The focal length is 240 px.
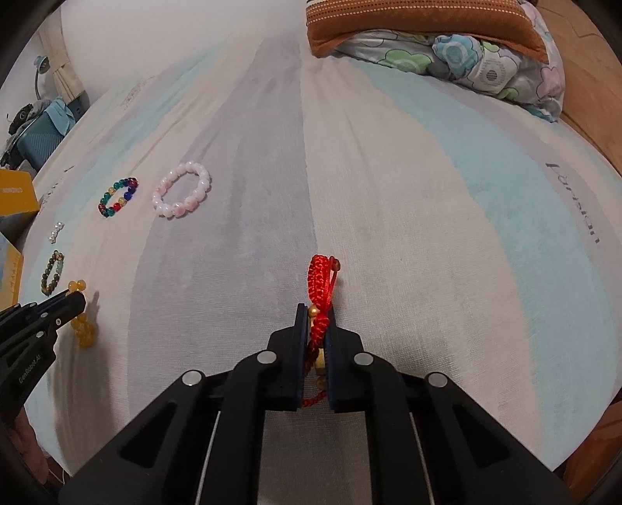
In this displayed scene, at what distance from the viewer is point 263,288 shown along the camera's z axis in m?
0.15

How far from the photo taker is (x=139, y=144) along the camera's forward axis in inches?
11.91

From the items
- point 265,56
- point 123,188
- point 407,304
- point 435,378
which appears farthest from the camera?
point 265,56

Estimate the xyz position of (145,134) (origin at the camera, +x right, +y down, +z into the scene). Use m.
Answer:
(-0.330, -0.228, 0.328)

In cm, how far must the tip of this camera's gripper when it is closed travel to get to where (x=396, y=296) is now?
5.0

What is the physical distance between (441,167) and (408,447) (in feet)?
0.78

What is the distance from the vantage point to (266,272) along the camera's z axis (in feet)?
0.51

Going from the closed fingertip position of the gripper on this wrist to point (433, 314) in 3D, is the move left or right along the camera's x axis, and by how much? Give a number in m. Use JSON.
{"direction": "right", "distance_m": 0.070}

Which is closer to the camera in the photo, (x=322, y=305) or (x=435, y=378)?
(x=435, y=378)

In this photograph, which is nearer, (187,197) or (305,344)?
(305,344)

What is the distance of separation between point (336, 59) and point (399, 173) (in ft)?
1.86

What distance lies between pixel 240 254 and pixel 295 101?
28.1cm

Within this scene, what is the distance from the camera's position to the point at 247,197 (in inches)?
7.59

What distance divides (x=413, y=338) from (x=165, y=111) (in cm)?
60.2

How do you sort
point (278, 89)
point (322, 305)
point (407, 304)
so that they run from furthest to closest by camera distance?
point (278, 89) > point (407, 304) > point (322, 305)

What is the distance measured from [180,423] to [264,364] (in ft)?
0.11

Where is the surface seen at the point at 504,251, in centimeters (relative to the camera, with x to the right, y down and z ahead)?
(15.0, -0.1, 15.1)

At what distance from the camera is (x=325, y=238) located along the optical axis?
6.53 inches

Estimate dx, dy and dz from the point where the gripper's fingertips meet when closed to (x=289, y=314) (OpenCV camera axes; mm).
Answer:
(-18, 0, 10)

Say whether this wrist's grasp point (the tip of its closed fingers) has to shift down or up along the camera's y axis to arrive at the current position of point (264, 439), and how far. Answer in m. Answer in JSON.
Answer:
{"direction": "down", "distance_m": 0.066}

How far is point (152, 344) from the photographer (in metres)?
0.13

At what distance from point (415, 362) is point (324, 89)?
420 millimetres

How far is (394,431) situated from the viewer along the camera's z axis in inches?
1.68

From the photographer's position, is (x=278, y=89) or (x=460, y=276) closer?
(x=460, y=276)

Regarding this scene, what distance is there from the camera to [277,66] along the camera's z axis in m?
0.49

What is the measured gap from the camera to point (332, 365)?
0.07 m

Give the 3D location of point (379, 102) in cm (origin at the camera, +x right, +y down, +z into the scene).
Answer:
(9.4, -23.2, 30.7)
